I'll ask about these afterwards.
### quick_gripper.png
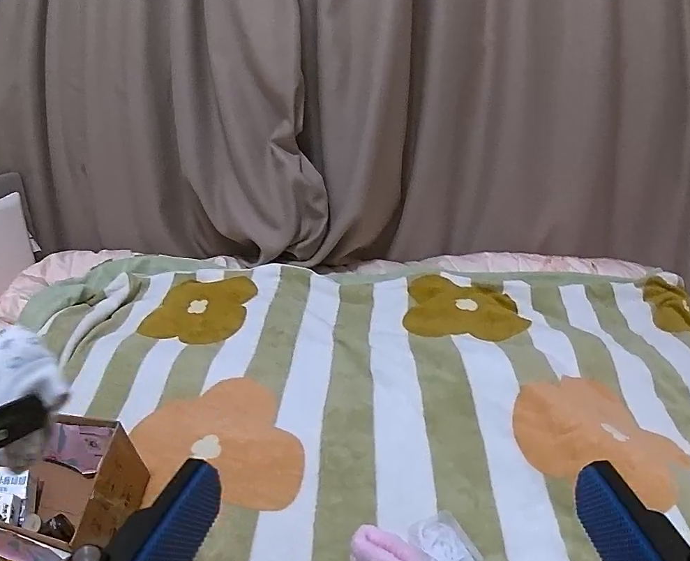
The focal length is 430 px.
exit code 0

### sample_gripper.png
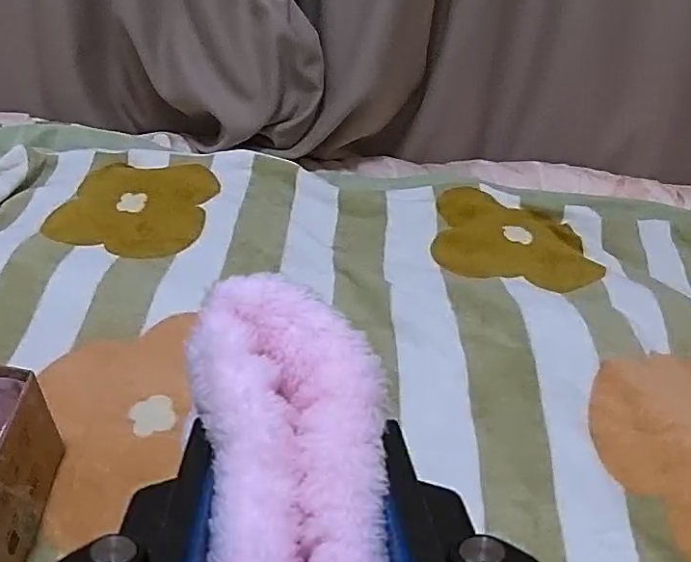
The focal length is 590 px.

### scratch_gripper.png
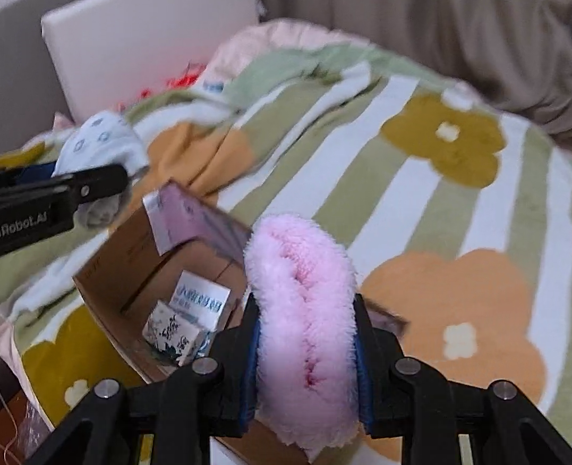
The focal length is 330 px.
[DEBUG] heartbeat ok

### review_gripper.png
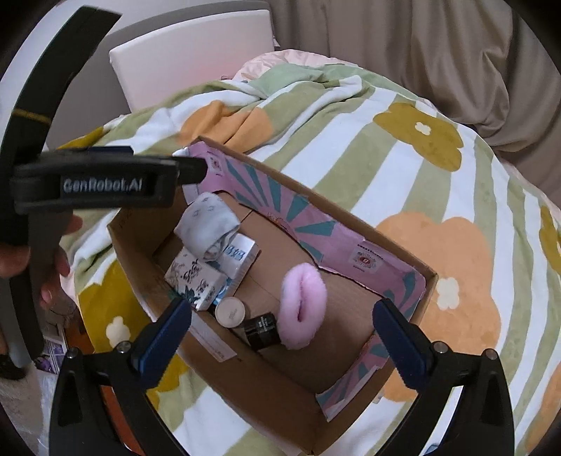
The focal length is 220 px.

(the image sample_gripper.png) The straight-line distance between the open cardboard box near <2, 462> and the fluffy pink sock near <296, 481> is 351 millimeters.
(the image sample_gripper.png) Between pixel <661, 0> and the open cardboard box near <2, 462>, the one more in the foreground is the open cardboard box near <2, 462>.
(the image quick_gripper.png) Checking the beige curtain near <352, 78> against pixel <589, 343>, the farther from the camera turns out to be the beige curtain near <352, 78>.
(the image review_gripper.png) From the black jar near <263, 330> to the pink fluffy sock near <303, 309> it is 46 millimeters.
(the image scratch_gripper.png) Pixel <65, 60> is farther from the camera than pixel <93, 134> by 389 millimeters.
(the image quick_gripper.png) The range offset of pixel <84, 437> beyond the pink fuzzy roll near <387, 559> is 103 millimeters.
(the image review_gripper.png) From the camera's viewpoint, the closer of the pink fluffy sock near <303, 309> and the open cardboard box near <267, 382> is the open cardboard box.
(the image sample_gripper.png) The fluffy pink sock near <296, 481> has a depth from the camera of 94 millimeters.
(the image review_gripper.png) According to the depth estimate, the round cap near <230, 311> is 215 millimeters from the camera.
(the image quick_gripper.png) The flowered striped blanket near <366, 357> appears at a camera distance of 690 millimeters.
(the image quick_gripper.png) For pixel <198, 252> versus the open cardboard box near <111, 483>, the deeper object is pixel <198, 252>.
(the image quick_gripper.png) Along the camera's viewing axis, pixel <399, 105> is 949 millimeters out.
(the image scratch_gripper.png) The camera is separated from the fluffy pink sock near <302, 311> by 98 millimeters.
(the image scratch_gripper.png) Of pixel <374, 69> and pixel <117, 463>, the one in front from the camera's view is pixel <117, 463>.
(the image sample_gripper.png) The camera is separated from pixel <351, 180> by 960 millimeters.
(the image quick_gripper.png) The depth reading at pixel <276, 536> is 404 millimeters.
